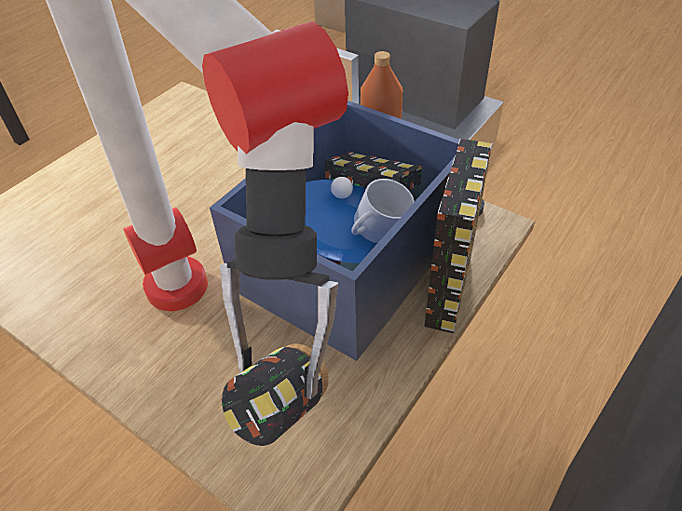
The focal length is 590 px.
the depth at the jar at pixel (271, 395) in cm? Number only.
56.1
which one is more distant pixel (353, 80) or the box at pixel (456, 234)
pixel (353, 80)
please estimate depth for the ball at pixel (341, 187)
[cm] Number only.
113.0
